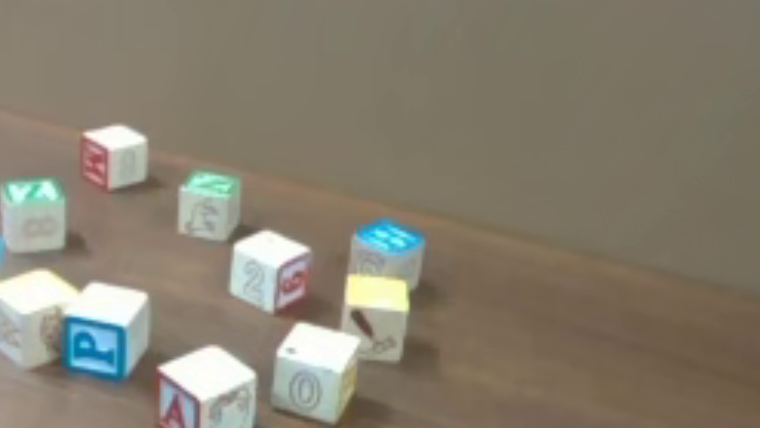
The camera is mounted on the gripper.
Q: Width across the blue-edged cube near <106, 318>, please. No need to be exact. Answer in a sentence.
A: To fit around the blue-edged cube near <106, 318>, the fingers should spread 4 cm.
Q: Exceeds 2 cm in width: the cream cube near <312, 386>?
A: yes
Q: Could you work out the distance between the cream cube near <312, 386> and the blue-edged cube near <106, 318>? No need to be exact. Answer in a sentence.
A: As the crow flies, the cream cube near <312, 386> to the blue-edged cube near <106, 318> is 9 cm.
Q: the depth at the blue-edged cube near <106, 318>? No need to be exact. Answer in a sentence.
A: The distance between the camera and the blue-edged cube near <106, 318> comes out to 43 cm.
